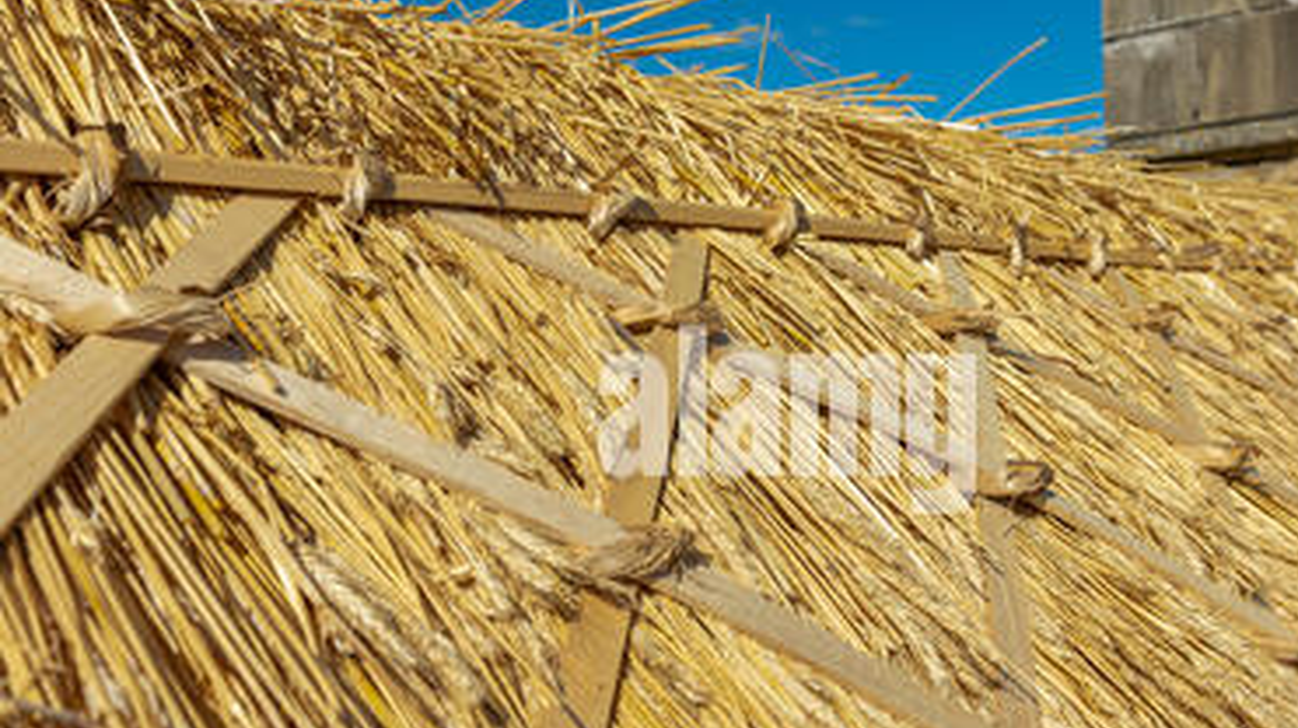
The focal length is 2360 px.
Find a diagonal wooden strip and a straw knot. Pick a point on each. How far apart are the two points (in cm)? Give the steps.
Diagonal wooden strip: at (589, 687), depth ≈ 113.4 cm
Straw knot: at (148, 316), depth ≈ 112.3 cm
Offset across the image ≈ 27.5 cm
Depth offset = 113.4 - 112.3 = 1.1 cm
Total distance = √(offset across the image² + depth offset²) = √(27.5² + 1.1²) = 27.5 cm
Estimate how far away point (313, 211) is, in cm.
132.6
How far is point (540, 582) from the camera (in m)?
1.16
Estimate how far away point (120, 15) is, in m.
1.33
